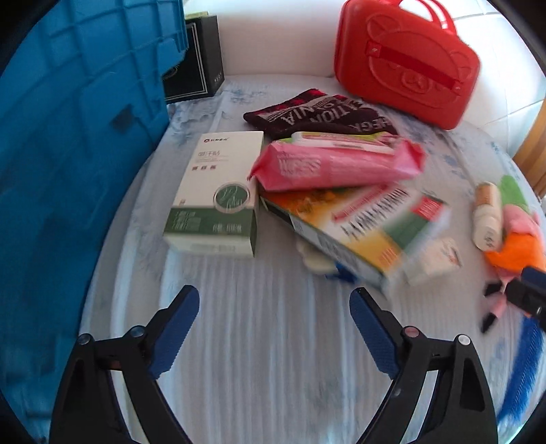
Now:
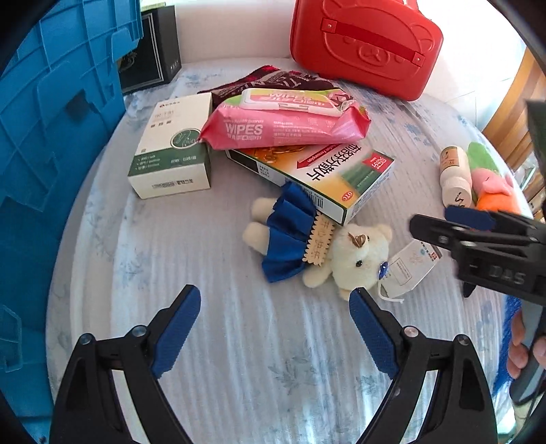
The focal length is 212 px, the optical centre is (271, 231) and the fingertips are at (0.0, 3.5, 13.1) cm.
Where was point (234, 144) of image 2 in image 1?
[289, 183]
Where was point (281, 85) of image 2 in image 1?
[330, 114]
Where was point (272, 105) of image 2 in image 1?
[326, 143]
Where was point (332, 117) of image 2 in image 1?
[386, 155]
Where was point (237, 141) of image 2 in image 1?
[292, 180]
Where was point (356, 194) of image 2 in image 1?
[400, 254]
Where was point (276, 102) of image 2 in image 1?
[330, 141]
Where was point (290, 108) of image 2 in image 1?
[345, 146]
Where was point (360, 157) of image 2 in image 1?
[408, 204]
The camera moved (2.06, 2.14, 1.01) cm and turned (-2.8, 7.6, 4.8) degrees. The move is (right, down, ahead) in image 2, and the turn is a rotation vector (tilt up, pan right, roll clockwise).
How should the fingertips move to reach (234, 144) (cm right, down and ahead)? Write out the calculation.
Same point in image 1: (289, 183)
Lens distortion: too large to triangulate
Depth ≈ 17.1 cm
Right of the camera ≈ -3.2 cm
Down from the camera ≈ -7.5 cm
Offset = (right, down, depth) - fingertips = (-3.2, -7.5, 17.1) - (0.0, 3.5, 13.1) = (-3.2, -11.0, 4.0) cm
Is that point where the fingertips would close? no
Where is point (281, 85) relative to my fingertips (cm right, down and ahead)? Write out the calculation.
Same point in image 1: (330, 114)
Lens distortion: too large to triangulate
Depth ≈ 23.6 cm
Right of the camera ≈ 1.3 cm
Down from the camera ≈ -19.7 cm
Offset = (right, down, depth) - fingertips = (1.3, -19.7, 23.6) - (0.0, 3.5, 13.1) = (1.3, -23.2, 10.5) cm
Is that point where the fingertips would close? no
